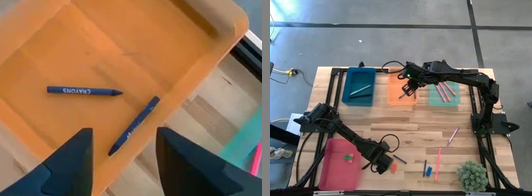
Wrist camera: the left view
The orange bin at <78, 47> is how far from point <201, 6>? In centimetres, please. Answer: 15.6
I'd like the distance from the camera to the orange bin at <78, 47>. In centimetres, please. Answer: 33.7
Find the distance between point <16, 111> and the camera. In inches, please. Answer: 12.3
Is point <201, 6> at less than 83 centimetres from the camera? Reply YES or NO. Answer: YES
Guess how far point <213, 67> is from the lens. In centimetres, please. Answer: 30.1
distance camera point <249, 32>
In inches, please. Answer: 14.4
